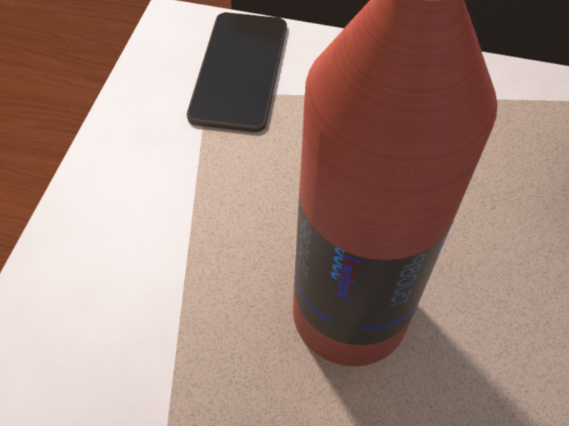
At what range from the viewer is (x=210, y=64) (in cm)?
62.2

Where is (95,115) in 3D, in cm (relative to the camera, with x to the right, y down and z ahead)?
(-17.5, -9.0, 59.4)

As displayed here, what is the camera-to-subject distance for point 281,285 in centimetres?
49.8

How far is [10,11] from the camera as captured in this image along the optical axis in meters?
1.77

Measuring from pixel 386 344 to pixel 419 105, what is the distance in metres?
0.23

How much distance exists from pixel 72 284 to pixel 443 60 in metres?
0.35

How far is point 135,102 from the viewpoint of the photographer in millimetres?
604

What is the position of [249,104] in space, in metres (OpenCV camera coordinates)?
(-0.032, -0.101, 0.593)

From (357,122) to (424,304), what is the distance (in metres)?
0.26

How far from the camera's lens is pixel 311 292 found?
0.40m

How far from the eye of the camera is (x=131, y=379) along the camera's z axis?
45.6 centimetres

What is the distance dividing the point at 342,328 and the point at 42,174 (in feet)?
3.97

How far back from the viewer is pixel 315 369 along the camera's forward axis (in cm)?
46.1

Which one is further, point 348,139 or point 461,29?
point 348,139

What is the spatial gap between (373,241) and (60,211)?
0.32 metres

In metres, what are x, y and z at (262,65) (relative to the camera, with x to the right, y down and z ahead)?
(-0.022, -0.143, 0.621)

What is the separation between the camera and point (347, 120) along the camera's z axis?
10.61 inches

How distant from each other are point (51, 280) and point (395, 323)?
267mm

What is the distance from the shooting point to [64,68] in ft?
5.41
